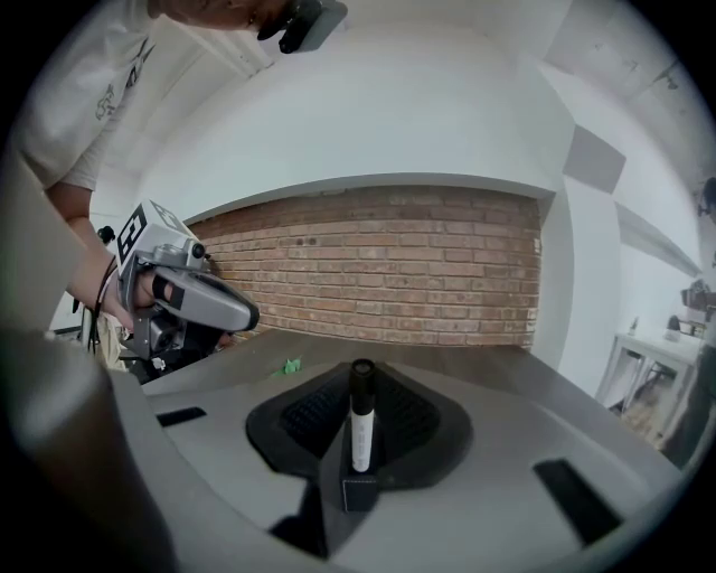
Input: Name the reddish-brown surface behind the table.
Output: A brick wall.
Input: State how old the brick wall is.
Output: Can't tell from the photo.
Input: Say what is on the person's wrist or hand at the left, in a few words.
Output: A hand-held gripper device.
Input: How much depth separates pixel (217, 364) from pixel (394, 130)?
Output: 8.3cm
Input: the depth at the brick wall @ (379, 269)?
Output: 70.9cm
